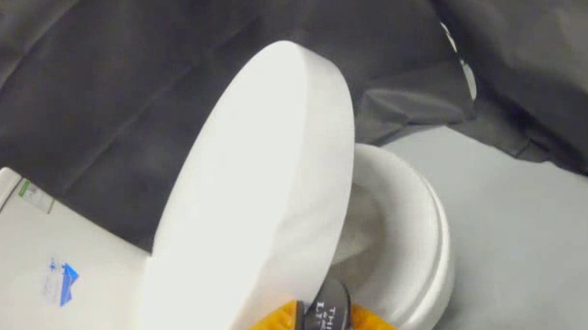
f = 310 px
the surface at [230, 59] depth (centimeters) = 74.0
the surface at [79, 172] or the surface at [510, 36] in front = surface at [510, 36]
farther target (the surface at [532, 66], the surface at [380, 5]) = surface at [380, 5]
